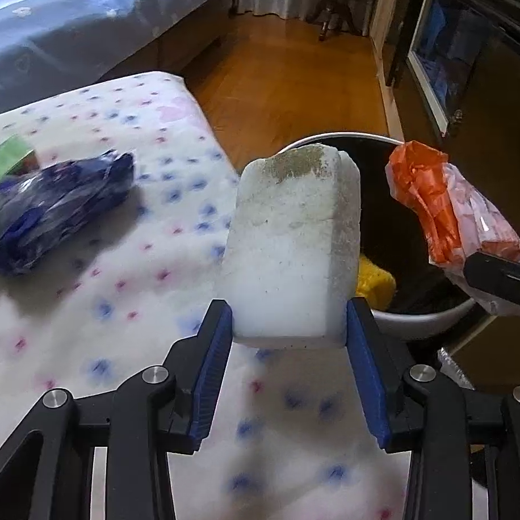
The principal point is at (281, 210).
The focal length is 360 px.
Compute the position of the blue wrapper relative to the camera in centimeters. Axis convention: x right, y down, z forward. [-12.8, -0.7, 14.7]
